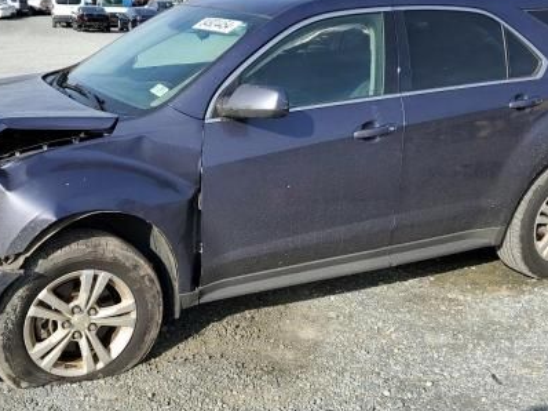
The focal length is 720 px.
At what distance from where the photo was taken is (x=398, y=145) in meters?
3.95

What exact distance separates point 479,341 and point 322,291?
0.99 m

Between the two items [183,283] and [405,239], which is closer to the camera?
[183,283]

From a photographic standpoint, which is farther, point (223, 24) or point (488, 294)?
point (488, 294)

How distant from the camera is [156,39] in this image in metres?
4.35

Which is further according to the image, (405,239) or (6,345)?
(405,239)

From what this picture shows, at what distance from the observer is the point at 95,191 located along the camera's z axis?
3.14 m

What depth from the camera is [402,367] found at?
12.3ft

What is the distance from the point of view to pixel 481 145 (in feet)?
14.0

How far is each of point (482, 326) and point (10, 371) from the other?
263cm

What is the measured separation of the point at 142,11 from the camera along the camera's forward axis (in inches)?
1510

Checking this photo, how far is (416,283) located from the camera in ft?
15.7

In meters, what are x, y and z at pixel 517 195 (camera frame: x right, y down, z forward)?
(1.50, -0.07, 4.57)

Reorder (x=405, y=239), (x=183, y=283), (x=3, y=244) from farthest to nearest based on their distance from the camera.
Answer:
(x=405, y=239), (x=183, y=283), (x=3, y=244)

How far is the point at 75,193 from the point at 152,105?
71 centimetres

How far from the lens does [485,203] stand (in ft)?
14.5

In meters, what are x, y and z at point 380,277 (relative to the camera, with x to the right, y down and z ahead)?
(0.71, 0.48, 4.83)

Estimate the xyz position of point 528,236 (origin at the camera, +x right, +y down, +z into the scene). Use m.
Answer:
(1.61, 0.20, 4.70)

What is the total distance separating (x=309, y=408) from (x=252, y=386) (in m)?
0.31

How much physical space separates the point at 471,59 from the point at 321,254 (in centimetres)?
148

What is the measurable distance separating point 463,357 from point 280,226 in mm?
1207

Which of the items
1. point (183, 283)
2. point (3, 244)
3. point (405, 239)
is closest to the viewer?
point (3, 244)

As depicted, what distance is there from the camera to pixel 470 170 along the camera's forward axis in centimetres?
427
